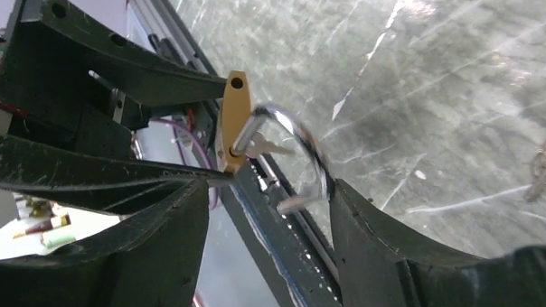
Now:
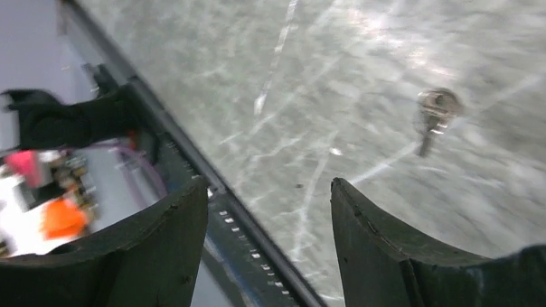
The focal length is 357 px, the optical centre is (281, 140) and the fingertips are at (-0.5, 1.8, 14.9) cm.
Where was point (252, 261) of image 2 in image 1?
[303, 260]
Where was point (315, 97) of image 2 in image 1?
[406, 114]
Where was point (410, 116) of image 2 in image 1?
[522, 156]
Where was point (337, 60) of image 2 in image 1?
[441, 79]
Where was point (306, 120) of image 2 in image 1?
[391, 136]
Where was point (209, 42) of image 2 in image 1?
[287, 35]
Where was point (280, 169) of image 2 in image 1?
[350, 179]
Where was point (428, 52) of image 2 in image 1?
out of view
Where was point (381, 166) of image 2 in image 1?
[474, 201]
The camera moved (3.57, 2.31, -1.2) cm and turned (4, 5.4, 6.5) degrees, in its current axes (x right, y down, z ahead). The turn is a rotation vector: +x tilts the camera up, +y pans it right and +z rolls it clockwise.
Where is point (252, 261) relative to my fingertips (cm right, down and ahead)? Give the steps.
In image 1: (303, 260)
Lens distortion: small
Without the rotation = (303, 260) rotated by (-4, -5.4, -6.5) degrees = (285, 287)
Disparity in x = 285 - 252 = 33 px
Pixels from centre = 285 - 281 = 4 px
Depth = (focal length * move right - pixels from centre * move ahead) / disparity = (357 * 3.57 - 4 * (-1.2)) / 33 = (1274.49 - (-4.8)) / 33 = 1279.29 / 33 = 38.8 cm
Right of the camera = (x - centre x) * depth / focal length = (252 - 281) * 38.8 / 357 = -3.2 cm
Down from the camera = (y - centre y) * depth / focal length = (261 - 140) * 38.8 / 357 = 13.2 cm
From the fingertips = (right, down, depth) - fingertips = (-3.2, 13.2, 38.8) - (-0.5, 1.8, 14.9) = (-2.7, 11.4, 23.9) cm
Is that point where the fingertips would close? no
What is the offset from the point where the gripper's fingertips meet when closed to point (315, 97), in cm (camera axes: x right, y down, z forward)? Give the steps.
In image 1: (406, 114)
Lens distortion: small
Without the rotation = (406, 114) rotated by (-4, -5.4, -6.5) degrees = (367, 128)
Disparity in x = 367 - 315 = 52 px
Pixels from centre = 367 - 281 = 86 px
Depth = (focal length * move right - pixels from centre * move ahead) / disparity = (357 * 3.57 - 86 * (-1.2)) / 52 = (1274.49 - (-103.2)) / 52 = 1377.69 / 52 = 26.5 cm
Right of the camera = (x - centre x) * depth / focal length = (315 - 281) * 26.5 / 357 = 2.5 cm
Down from the camera = (y - centre y) * depth / focal length = (97 - 140) * 26.5 / 357 = -3.2 cm
From the fingertips = (right, down, depth) - fingertips = (2.5, -3.2, 26.5) - (-0.5, 1.8, 14.9) = (3.0, -5.0, 11.6) cm
Is that point where the fingertips would close? no
